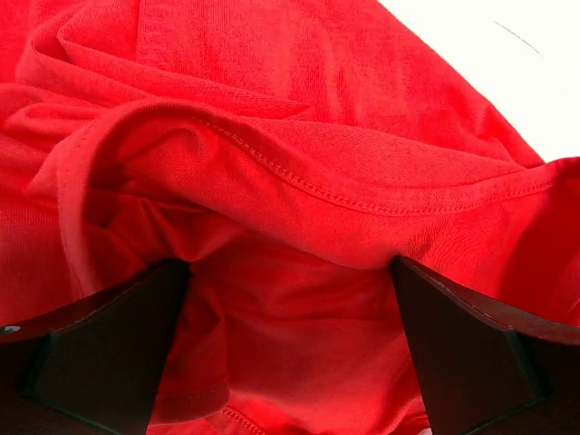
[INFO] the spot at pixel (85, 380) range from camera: 79 mm
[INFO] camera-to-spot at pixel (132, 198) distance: 122 mm
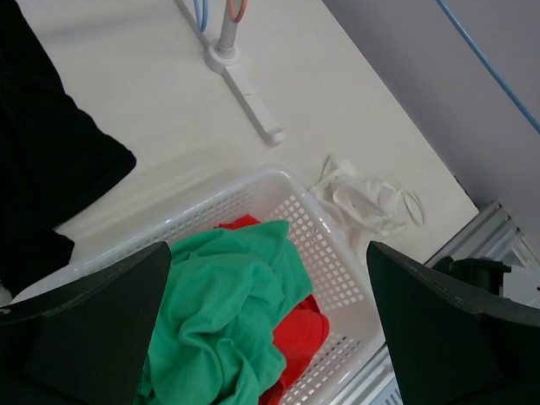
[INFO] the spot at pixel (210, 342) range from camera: 319 mm
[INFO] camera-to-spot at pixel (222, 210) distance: 438 mm
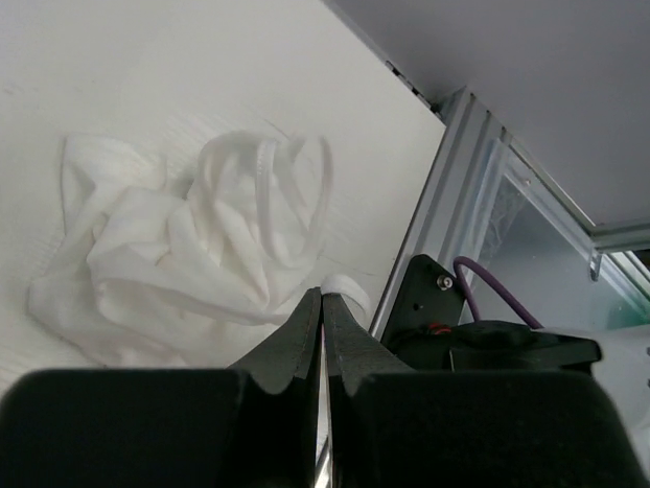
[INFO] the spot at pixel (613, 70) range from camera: 377 mm
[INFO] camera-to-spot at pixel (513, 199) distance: 472 mm
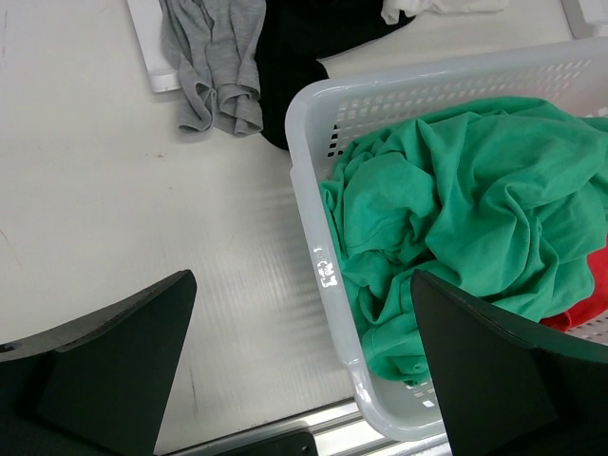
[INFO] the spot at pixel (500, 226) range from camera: 255 mm
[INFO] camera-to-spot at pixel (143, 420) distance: 104 mm
